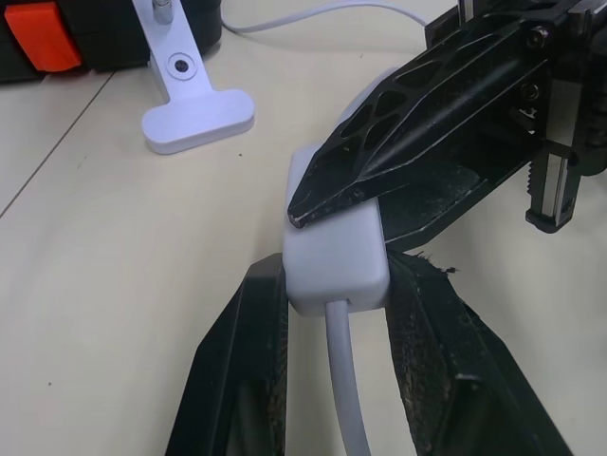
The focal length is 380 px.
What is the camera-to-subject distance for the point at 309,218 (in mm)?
88

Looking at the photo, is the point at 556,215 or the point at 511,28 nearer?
the point at 511,28

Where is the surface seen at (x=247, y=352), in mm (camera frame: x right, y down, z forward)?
(-10, 21, 63)

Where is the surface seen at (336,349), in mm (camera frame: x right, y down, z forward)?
(7, 27, 84)

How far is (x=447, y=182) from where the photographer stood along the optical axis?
11.0cm

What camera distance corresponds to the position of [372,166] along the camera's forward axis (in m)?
0.086

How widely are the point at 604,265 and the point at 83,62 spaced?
1.166 ft

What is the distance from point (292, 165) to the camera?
104 mm

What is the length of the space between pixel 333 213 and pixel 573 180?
0.261 feet

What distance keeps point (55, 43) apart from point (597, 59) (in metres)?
0.300

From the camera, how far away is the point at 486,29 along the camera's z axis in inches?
3.88

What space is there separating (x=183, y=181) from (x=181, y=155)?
23mm

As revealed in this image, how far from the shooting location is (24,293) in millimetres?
182

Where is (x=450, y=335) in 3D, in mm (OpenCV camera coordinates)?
(24, 18, 62)

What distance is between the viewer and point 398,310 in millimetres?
78

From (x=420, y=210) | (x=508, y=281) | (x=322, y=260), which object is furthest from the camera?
(x=508, y=281)

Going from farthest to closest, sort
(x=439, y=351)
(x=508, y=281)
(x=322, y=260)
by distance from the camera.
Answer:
(x=508, y=281) → (x=322, y=260) → (x=439, y=351)

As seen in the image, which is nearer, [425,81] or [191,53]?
[425,81]

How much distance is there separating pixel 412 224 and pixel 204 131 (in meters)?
0.167

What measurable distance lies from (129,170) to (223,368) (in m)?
0.202

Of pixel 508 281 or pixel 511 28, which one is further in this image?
pixel 508 281

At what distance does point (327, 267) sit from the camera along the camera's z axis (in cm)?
8.4

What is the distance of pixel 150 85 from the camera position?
0.910ft
